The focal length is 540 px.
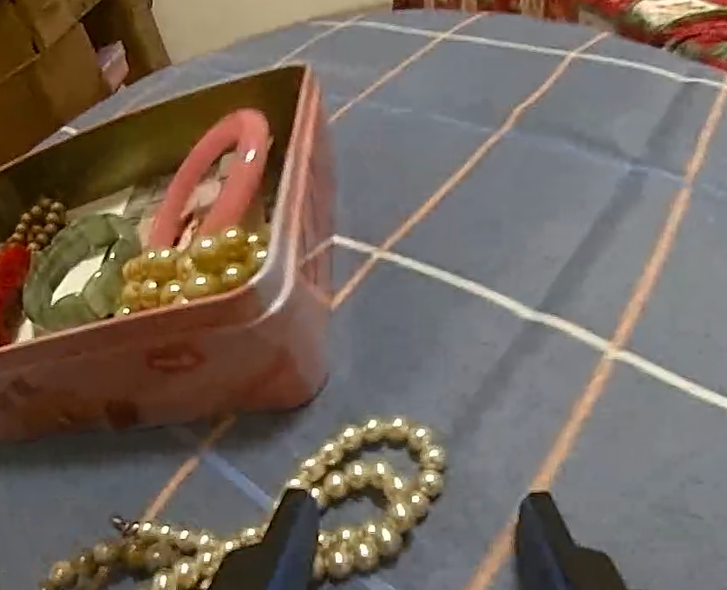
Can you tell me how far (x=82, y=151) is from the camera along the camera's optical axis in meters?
0.252

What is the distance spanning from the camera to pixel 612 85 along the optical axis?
0.244m

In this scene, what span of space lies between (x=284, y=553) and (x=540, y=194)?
0.164 metres

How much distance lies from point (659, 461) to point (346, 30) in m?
0.354

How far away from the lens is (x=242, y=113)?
19.7cm

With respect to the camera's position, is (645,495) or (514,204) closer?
(645,495)

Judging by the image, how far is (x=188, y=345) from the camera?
135mm

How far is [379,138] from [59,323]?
0.552ft

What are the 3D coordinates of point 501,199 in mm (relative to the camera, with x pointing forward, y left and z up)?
(202, -53, 38)

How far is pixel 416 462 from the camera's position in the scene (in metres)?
0.136

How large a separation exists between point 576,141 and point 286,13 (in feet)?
7.258

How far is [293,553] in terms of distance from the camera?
0.310 feet

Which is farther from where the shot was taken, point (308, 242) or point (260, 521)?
point (308, 242)

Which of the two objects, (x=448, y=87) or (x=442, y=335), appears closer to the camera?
(x=442, y=335)

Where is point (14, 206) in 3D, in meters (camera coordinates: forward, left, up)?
(0.265, 0.208, 0.060)

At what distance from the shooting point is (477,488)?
4.99 inches

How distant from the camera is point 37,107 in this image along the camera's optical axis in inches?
38.17
